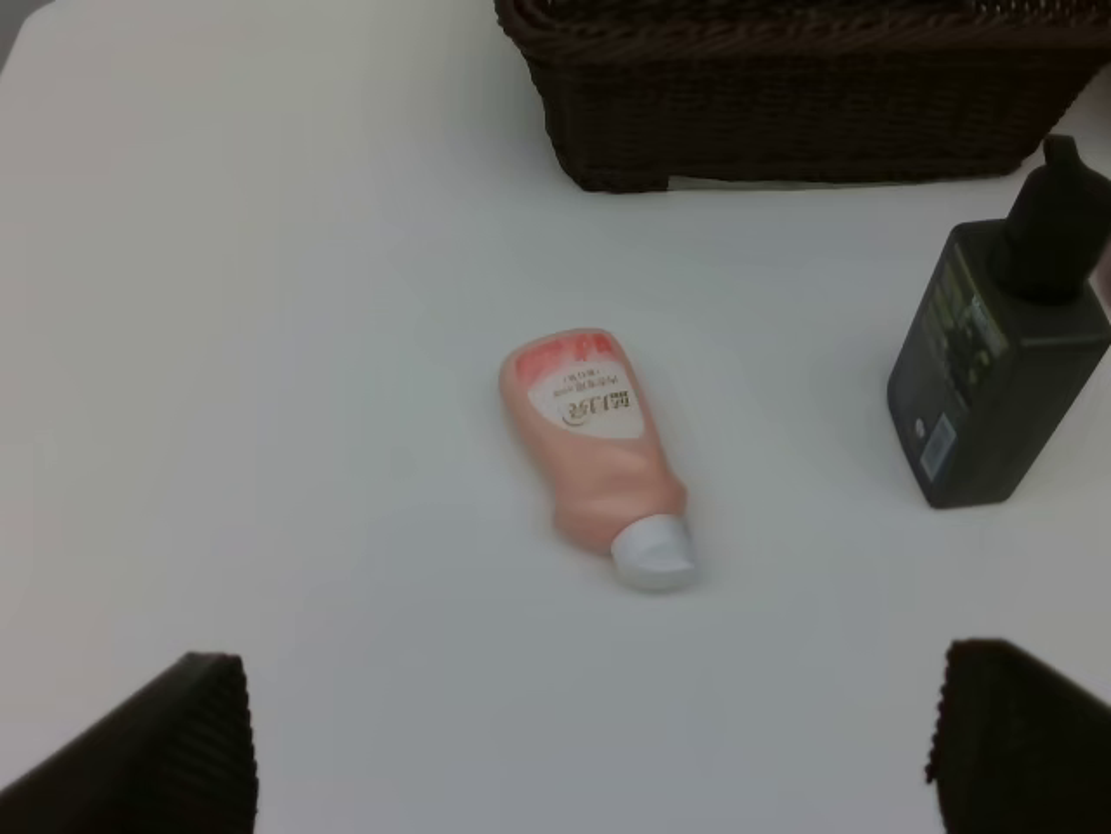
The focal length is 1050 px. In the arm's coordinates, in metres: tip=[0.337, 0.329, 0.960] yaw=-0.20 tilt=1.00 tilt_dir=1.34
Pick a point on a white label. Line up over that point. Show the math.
White label: at (587, 398)
Going straight down, the gripper lands: below the image
Gap right in the image ~ 0.018 m
Gap up in the image ~ 0.197 m
Image right, in the arm's axes = (cos(yaw), sin(yaw)) = (cos(-0.20), sin(-0.20)) = (0.980, -0.199)
Image up, in the arm's axes = (-sin(yaw), cos(yaw)) = (0.199, 0.980)
Move = gap right * image right + gap up * image up = 0.018 * (0.980, -0.199) + 0.197 * (0.199, 0.980) = (0.057, 0.189) m
Target = tip + move = (0.337, 0.329) + (0.057, 0.189) = (0.394, 0.518) m
Distance to move = sqrt(0.057**2 + 0.189**2) = 0.197 m
Lined up already (within 0.02 m)? 0.197 >= 0.02, so no
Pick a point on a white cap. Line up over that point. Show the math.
White cap: at (653, 556)
Going straight down, the gripper lands: below the image
Gap right in the image ~ 0.041 m
Gap up in the image ~ 0.129 m
Image right, in the arm's axes = (cos(yaw), sin(yaw)) = (cos(-0.20), sin(-0.20)) = (0.980, -0.199)
Image up, in the arm's axes = (-sin(yaw), cos(yaw)) = (0.199, 0.980)
Move = gap right * image right + gap up * image up = 0.041 * (0.980, -0.199) + 0.129 * (0.199, 0.980) = (0.066, 0.118) m
Target = tip + move = (0.337, 0.329) + (0.066, 0.118) = (0.403, 0.447) m
Distance to move = sqrt(0.066**2 + 0.118**2) = 0.135 m
Lined up already (within 0.02 m)? 0.135 >= 0.02, so no
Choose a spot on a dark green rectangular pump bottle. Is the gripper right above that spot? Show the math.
Dark green rectangular pump bottle: at (1009, 337)
Going straight down, the gripper lands: below the image
Gap right in the image ~ 0.150 m
Gap up in the image ~ 0.171 m
Image right, in the arm's axes = (cos(yaw), sin(yaw)) = (cos(-0.20), sin(-0.20)) = (0.980, -0.199)
Image up, in the arm's axes = (-sin(yaw), cos(yaw)) = (0.199, 0.980)
Move = gap right * image right + gap up * image up = 0.150 * (0.980, -0.199) + 0.171 * (0.199, 0.980) = (0.181, 0.138) m
Target = tip + move = (0.337, 0.329) + (0.181, 0.138) = (0.518, 0.467) m
Distance to move = sqrt(0.181**2 + 0.138**2) = 0.228 m
Lined up (within 0.02 m)? 0.228 >= 0.02, so no
